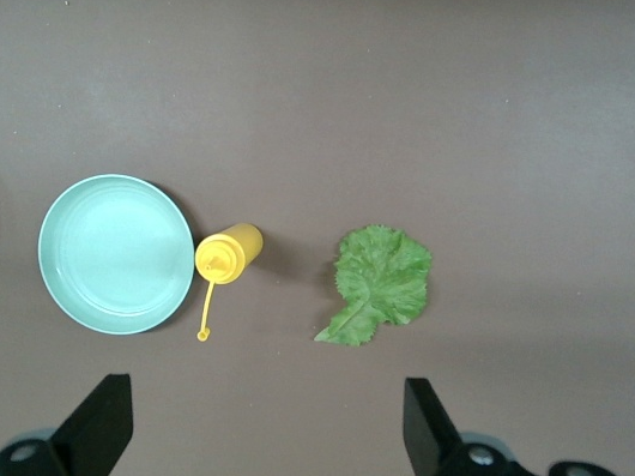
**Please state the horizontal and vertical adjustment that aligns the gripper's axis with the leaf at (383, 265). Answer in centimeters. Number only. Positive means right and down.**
11.2, 4.1

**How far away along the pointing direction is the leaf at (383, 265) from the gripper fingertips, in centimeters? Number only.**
38.9

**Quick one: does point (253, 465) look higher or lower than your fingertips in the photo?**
lower

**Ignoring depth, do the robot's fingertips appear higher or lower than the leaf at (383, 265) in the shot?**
lower

